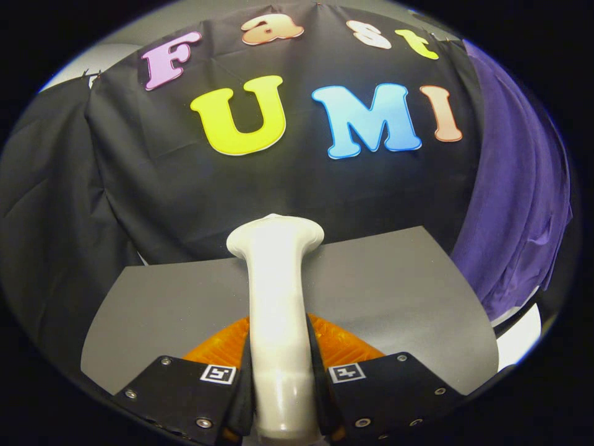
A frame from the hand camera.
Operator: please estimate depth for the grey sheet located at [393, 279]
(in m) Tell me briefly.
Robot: The distance between the lens and the grey sheet located at [393, 279] is 0.196 metres.
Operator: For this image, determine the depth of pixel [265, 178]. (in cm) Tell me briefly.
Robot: Pixel [265, 178] lies at roughly 62.1 centimetres from the camera.
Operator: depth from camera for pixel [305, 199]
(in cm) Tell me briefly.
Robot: The estimated depth of pixel [305, 199] from the camera is 66.9 centimetres.
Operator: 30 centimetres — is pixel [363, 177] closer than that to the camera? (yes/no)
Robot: no
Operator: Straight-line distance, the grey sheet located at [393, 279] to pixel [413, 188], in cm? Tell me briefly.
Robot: distance from the grey sheet located at [393, 279] to pixel [413, 188] is roughly 62.6 centimetres
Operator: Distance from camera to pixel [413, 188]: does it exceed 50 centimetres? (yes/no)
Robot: yes
